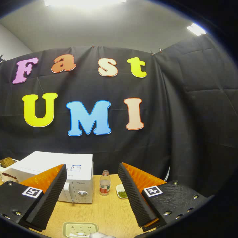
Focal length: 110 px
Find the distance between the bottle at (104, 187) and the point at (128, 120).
Roughly 608 mm.

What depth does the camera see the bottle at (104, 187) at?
Roughly 452 mm.

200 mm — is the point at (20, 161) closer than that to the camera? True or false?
False.

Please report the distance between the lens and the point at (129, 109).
Roughly 901 mm.

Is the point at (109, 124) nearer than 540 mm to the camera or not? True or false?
False.

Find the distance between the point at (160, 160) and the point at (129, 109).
Roughly 679 mm.

